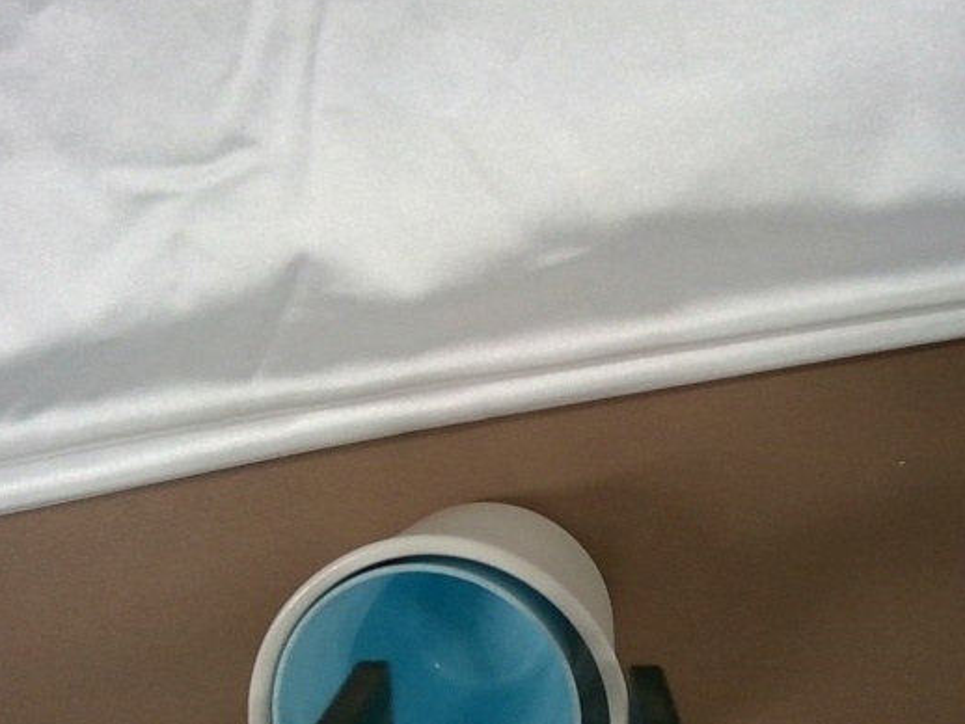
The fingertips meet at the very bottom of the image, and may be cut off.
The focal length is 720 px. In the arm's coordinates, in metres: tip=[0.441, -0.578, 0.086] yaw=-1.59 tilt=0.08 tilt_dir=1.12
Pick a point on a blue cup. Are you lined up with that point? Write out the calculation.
Blue cup: at (475, 648)
Where the gripper would land: (540, 620)
Gap right in the picture: about -0.023 m
Gap up in the picture: about -0.011 m
Picture right, in the arm's axes = (cos(yaw), sin(yaw)) = (cos(-1.59), sin(-1.59)) = (-0.019, -1.000)
Picture up, in the arm's axes = (-sin(yaw), cos(yaw)) = (1.000, -0.019)
Move = gap right * picture right + gap up * picture up = -0.023 * (-0.019, -1.000) + (-0.011) * (1.000, -0.019) = (-0.011, 0.023) m
Goal = tip + move = (0.441, -0.578) + (-0.011, 0.023) = (0.430, -0.555) m
Distance to move = sqrt((-0.011)^2 + 0.023^2) = 0.025 m
Lined up (within 0.02 m)? 0.025 >= 0.02, so no
